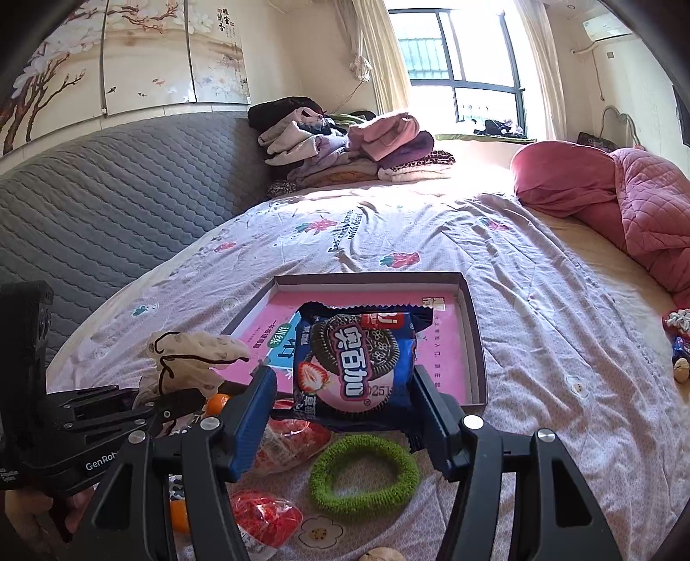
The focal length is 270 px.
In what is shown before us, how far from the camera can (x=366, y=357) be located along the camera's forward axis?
106 mm

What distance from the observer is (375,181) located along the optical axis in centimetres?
117.9

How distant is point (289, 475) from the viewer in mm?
180

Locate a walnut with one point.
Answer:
(384, 555)

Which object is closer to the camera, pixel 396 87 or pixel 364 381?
pixel 364 381

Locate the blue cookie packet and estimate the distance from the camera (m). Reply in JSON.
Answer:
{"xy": [354, 363], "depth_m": 0.105}

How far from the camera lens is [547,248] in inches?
15.66

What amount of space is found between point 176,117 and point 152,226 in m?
0.541

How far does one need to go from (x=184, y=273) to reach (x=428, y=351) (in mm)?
598

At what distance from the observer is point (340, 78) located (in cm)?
200.1

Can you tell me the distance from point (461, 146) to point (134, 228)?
111.18 inches

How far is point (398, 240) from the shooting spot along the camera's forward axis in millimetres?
541

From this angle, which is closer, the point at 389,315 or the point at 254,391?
the point at 254,391

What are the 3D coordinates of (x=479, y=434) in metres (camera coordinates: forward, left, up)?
(0.064, -0.041, -0.039)

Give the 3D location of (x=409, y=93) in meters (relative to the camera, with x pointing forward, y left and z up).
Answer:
(1.910, -0.642, 2.013)

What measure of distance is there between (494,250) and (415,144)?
0.882 m

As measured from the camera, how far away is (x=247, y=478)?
7.05 inches

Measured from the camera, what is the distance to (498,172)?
113.2 cm

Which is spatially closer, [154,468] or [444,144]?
[154,468]
